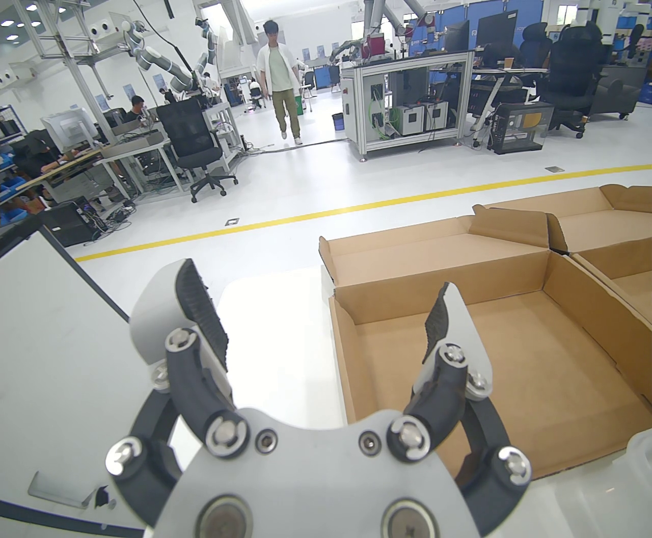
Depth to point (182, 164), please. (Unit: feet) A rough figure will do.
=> 9 feet
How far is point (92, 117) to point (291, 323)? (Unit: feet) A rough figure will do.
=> 16 feet
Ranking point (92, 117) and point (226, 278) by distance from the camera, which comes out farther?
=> point (92, 117)
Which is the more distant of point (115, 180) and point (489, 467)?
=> point (115, 180)
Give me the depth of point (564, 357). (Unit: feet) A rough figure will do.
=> 1 foot
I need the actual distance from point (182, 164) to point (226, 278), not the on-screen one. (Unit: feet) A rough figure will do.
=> 6 feet
